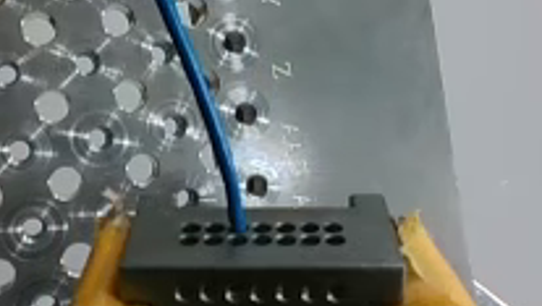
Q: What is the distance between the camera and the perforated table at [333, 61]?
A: about 8.8in
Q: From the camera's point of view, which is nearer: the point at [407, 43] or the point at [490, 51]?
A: the point at [407, 43]
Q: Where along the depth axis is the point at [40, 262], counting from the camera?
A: about 7.8in
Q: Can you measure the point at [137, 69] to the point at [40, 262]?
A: about 2.2in
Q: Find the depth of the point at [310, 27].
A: about 8.7in
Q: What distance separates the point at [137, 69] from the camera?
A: about 8.1in
